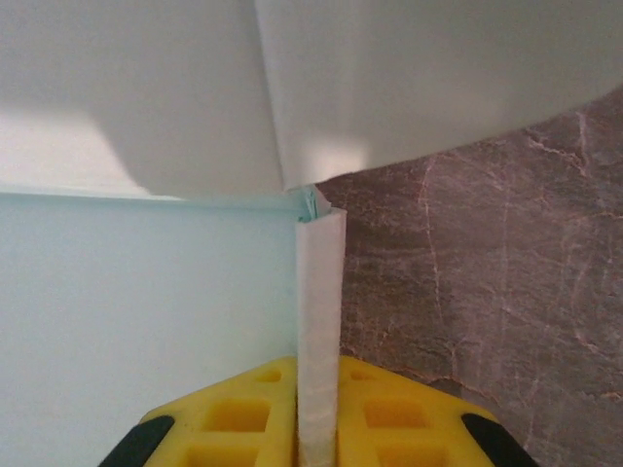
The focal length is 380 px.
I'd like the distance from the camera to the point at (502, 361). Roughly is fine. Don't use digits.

Ninety-six millimetres.

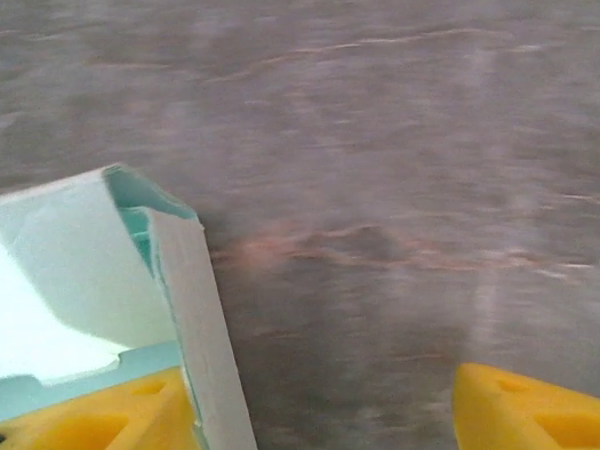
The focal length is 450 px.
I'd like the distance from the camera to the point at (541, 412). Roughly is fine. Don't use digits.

Sixty-eight millimetres.

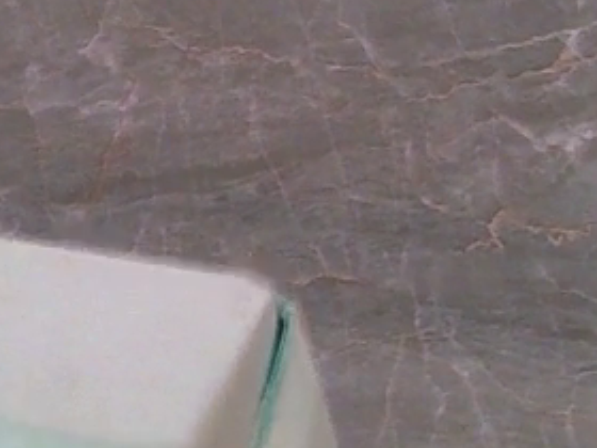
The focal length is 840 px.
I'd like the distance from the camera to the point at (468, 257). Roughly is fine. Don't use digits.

Two hundred fifteen millimetres.

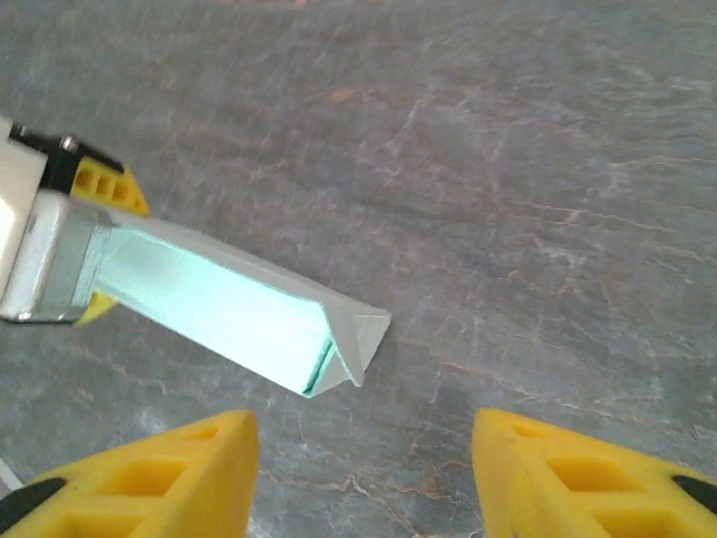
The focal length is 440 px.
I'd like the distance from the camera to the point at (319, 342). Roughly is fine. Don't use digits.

One hundred seventy-eight millimetres.

